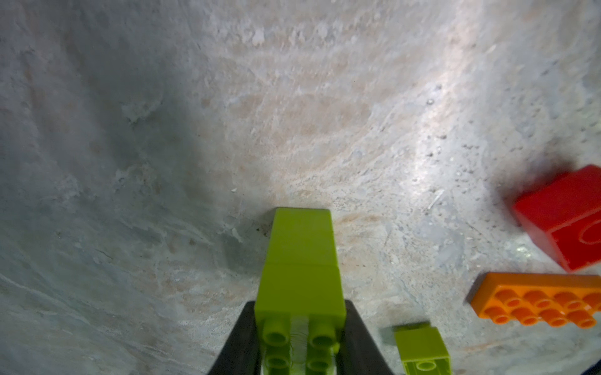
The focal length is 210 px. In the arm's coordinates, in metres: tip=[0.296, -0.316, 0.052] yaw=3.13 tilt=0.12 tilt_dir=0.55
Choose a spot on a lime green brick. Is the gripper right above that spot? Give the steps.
Lime green brick: pixel (301, 288)
Going straight down, the gripper lands at: (296, 309)
Error right in the picture ~ 0.003 m
Error up in the picture ~ 0.024 m
Picture right, in the arm's axes = (cos(yaw), sin(yaw)) = (cos(3.13), sin(3.13)) = (-1.000, 0.012)
Picture up, in the arm's axes = (-sin(yaw), cos(yaw)) = (-0.012, -1.000)
Move = error right * picture right + error up * picture up = 0.003 * (-1.000, 0.012) + 0.024 * (-0.012, -1.000) = (-0.003, -0.024) m
Goal = tip + move = (0.296, -0.316) + (-0.003, -0.024) = (0.293, -0.340) m
Distance to move = sqrt((-0.003)**2 + (-0.024)**2) = 0.024 m
Lined up (within 0.02 m)? 0.024 >= 0.02, so no
